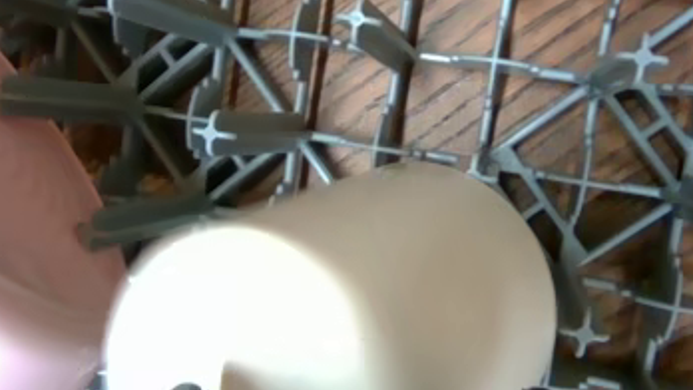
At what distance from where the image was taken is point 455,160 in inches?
10.04

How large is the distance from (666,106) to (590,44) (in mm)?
37

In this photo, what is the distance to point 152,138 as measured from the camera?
0.907 feet

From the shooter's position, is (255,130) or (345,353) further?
(255,130)

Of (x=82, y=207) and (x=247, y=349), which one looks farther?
(x=82, y=207)

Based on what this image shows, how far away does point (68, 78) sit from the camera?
0.284m

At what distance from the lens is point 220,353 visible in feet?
0.376

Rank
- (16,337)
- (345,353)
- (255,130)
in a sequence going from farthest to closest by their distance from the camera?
1. (255,130)
2. (16,337)
3. (345,353)

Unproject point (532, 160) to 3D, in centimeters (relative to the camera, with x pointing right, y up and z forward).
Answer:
(7.2, 1.3, 24.6)

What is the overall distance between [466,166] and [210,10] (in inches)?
4.55

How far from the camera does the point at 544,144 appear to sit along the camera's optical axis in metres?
0.245

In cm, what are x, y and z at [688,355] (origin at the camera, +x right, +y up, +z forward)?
(13.1, -6.2, 24.5)

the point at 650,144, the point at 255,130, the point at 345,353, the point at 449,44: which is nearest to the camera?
the point at 345,353

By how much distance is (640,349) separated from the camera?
242 millimetres

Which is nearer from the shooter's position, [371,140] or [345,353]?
[345,353]

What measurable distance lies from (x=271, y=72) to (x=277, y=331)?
0.181 m

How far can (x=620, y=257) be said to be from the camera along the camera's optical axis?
24.3 cm

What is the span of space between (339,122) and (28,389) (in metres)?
0.159

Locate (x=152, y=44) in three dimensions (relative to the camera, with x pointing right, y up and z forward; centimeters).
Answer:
(-8.3, 6.5, 27.8)

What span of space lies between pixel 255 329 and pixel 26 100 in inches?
5.63

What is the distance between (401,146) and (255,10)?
0.282 feet

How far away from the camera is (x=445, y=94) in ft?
0.840

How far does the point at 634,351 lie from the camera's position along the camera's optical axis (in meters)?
0.247
